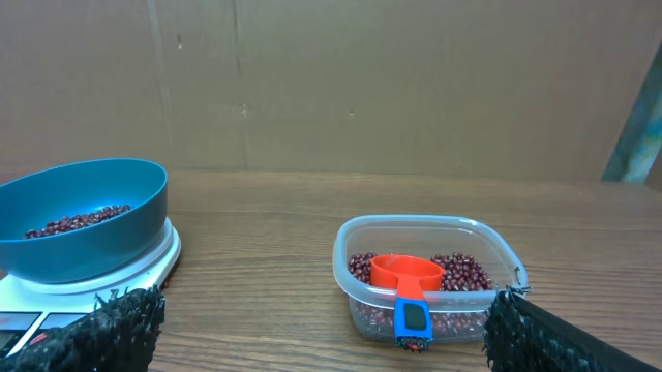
1. For this image, is pixel (220, 141) less than 90 centimeters away from the camera? Write 1 for yes and 0 for no.
1
2. Where along the depth axis is pixel (643, 265), counting from the camera? Use centimeters.
39.7 centimeters
3. Pixel (133, 280) closer than pixel (117, 90)? Write 1 for yes and 0 for no.
1
4. Which is the closer of the two, pixel (593, 223) or pixel (440, 276)?
Pixel (440, 276)
5. Check whether the distance from the camera to pixel (613, 208) exceeds 80 centimeters. Write 1 for yes and 0 for no.
0
